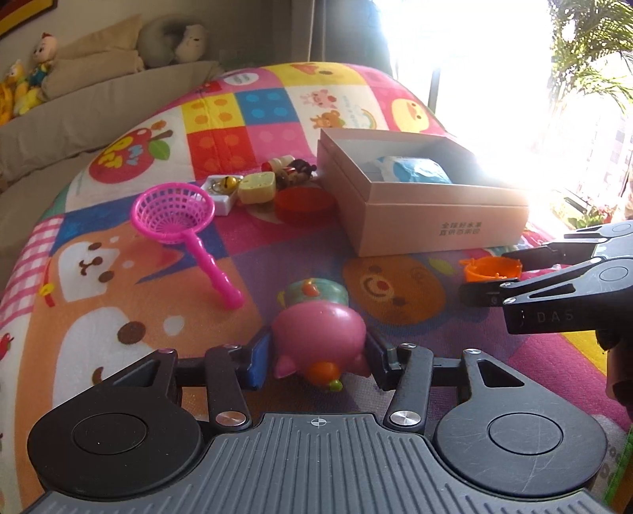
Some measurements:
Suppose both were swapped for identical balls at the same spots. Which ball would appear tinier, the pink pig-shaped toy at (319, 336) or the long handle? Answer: The long handle
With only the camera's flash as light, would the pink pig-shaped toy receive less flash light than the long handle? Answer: No
